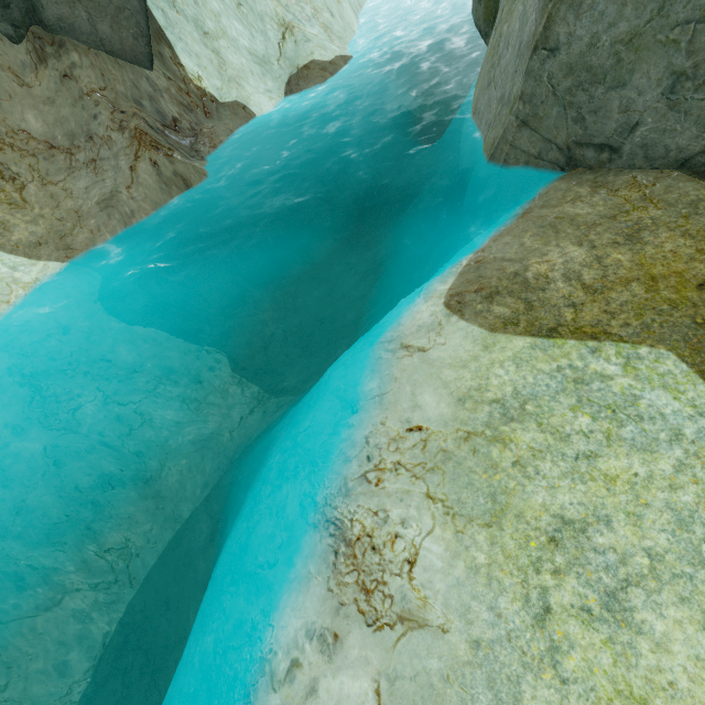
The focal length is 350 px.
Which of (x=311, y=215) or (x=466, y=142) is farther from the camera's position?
(x=311, y=215)

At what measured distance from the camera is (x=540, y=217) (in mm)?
7402

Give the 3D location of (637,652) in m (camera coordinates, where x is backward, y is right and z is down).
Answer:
(-3.38, 2.73, 2.88)

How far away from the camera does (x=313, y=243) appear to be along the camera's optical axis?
16062mm

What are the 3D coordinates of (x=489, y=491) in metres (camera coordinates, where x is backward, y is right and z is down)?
(-4.54, 1.76, 1.79)

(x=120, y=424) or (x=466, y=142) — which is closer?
(x=120, y=424)

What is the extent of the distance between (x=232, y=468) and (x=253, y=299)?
7335 millimetres

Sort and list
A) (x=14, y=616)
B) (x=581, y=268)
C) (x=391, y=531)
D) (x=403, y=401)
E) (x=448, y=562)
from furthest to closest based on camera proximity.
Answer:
(x=14, y=616) → (x=581, y=268) → (x=403, y=401) → (x=391, y=531) → (x=448, y=562)

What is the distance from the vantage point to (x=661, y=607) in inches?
139

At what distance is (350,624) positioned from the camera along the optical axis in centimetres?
416

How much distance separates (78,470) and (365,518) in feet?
32.6

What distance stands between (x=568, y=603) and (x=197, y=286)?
46.8 ft

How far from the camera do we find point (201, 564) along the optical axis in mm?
10008

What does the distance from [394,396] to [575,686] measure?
382 centimetres

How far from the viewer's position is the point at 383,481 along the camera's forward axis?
5.09 metres

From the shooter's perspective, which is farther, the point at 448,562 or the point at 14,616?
the point at 14,616

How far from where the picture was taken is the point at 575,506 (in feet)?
13.8

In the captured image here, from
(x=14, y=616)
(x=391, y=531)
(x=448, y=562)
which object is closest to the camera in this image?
(x=448, y=562)

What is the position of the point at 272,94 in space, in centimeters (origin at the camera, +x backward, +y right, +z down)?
(-1716, -389, -1257)

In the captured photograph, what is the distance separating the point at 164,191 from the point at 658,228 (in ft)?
48.1

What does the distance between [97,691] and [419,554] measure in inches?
484

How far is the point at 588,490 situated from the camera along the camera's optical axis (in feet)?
14.0

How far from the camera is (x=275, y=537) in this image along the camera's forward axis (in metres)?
5.52
